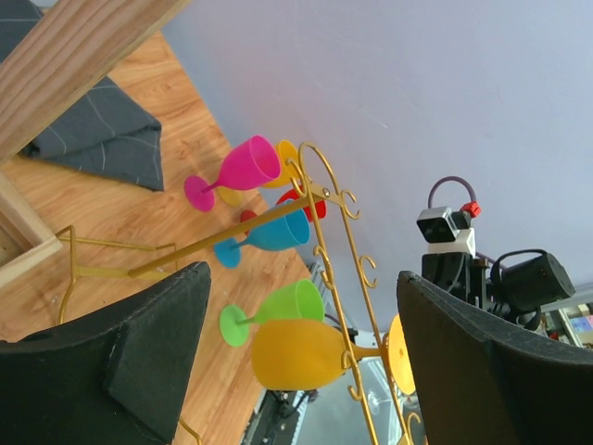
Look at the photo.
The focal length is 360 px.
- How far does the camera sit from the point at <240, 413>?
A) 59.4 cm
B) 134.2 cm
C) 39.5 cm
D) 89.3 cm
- A)
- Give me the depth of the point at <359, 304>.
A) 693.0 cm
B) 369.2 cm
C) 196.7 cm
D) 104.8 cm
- D)
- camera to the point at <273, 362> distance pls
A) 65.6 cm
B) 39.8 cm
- B)
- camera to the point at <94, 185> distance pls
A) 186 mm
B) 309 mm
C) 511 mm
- C)
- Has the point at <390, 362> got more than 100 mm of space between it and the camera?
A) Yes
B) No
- A)
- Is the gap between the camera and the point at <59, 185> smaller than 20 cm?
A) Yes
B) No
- B)
